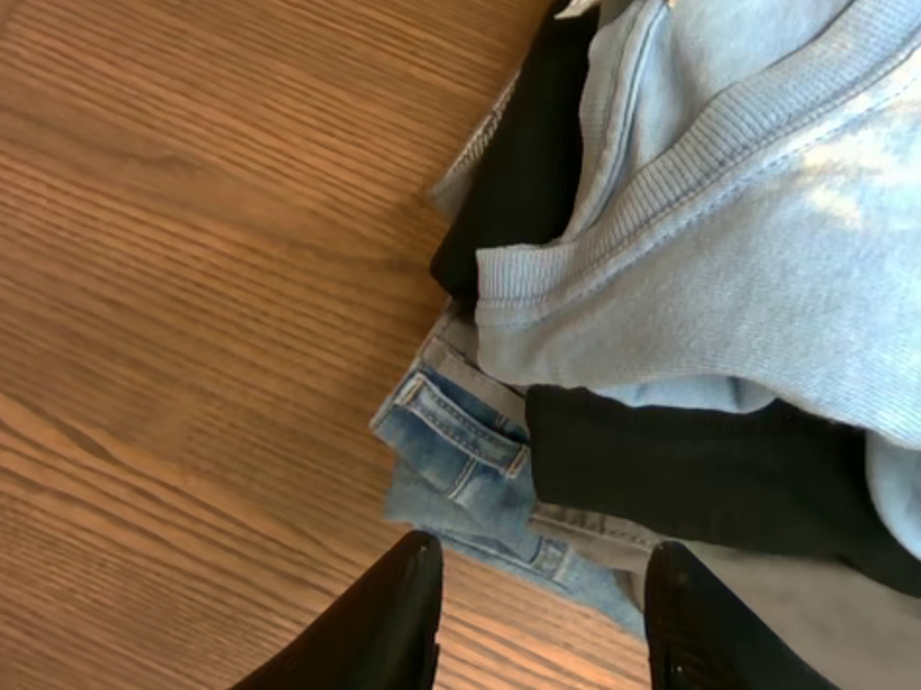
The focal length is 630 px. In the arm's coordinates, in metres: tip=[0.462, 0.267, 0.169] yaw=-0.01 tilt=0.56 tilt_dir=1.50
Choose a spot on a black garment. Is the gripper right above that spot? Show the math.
Black garment: at (737, 479)
Going straight down, the gripper lands at: (533, 490)
Error right in the picture ≈ 0.055 m
Error up in the picture ≈ 0.005 m
Picture right, in the arm's axes = (cos(yaw), sin(yaw)) = (cos(-0.01), sin(-0.01)) = (1.000, -0.010)
Picture up, in the arm's axes = (-sin(yaw), cos(yaw)) = (0.010, 1.000)
Move = error right · picture right + error up · picture up = 0.055 · (1.000, -0.010) + 0.005 · (0.010, 1.000) = (0.055, 0.004) m
New position = tip + move = (0.462, 0.267) + (0.055, 0.004) = (0.517, 0.271) m
Length of the move = √(0.055² + 0.004²) = 0.055 m
Lined up (within 0.02 m)? 0.055 ≥ 0.02, so no
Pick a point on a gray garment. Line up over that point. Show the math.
Gray garment: at (885, 640)
Going straight down, the gripper lands at: (533, 490)
Error right in the picture ≈ 0.120 m
Error up in the picture ≈ -0.054 m
Picture right, in the arm's axes = (cos(yaw), sin(yaw)) = (cos(-0.01), sin(-0.01)) = (1.000, -0.010)
Picture up, in the arm's axes = (-sin(yaw), cos(yaw)) = (0.010, 1.000)
Move = error right · picture right + error up · picture up = 0.120 · (1.000, -0.010) + (-0.054) · (0.010, 1.000) = (0.119, -0.055) m
New position = tip + move = (0.462, 0.267) + (0.119, -0.055) = (0.581, 0.212) m
Length of the move = √(0.119² + (-0.055)²) = 0.131 m
Lined up before the move (within 0.02 m)? 0.131 ≥ 0.02, so no
